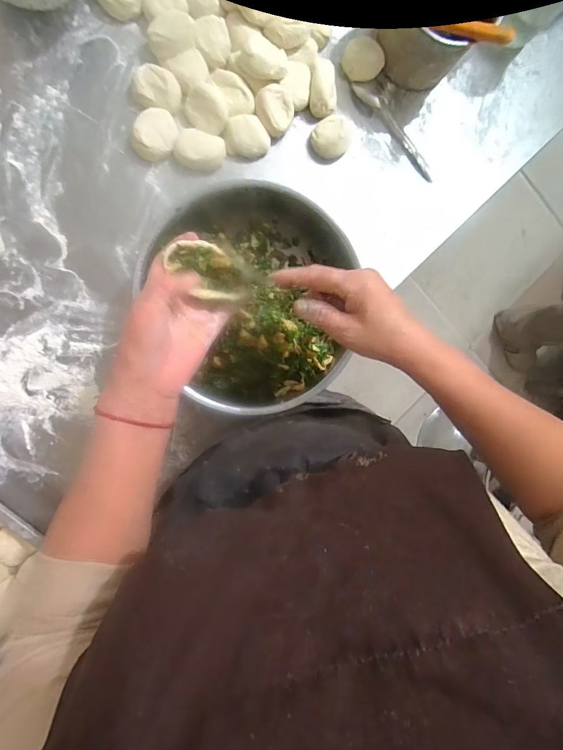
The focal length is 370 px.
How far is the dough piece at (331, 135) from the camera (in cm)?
47.5
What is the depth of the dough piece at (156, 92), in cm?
43.8
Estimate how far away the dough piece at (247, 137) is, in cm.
46.4
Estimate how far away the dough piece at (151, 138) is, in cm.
44.3
